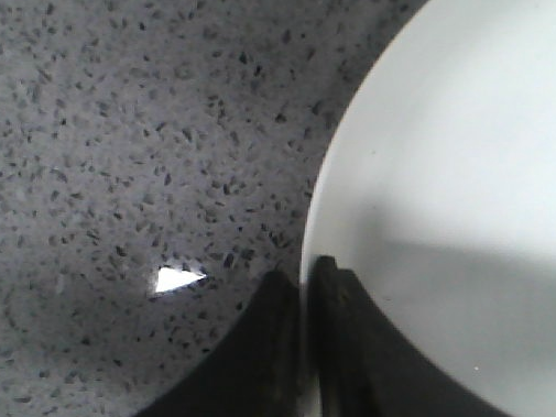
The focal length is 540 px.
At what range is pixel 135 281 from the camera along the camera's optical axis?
138 millimetres

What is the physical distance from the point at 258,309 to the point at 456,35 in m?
0.08

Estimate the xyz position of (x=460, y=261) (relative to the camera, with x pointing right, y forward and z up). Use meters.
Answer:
(0.046, 0.134, -0.013)

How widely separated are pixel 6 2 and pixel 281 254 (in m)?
0.09

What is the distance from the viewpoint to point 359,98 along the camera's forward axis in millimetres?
127

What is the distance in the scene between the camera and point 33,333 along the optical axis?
141 millimetres

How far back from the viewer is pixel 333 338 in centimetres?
9.7

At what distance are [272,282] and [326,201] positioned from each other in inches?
1.10

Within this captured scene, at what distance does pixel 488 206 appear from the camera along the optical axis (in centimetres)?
13.3

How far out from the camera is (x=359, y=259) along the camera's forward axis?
135 mm

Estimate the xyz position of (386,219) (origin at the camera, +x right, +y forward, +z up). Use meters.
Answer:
(0.027, 0.134, -0.003)

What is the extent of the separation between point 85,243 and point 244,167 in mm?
44

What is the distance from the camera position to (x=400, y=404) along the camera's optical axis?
68mm

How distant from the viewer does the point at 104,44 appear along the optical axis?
13.6 centimetres

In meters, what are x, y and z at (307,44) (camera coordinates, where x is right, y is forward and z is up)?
(0.007, 0.131, 0.040)

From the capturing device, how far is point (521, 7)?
4.84 inches

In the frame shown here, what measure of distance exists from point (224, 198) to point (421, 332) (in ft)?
0.20

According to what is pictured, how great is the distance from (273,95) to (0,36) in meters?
0.07
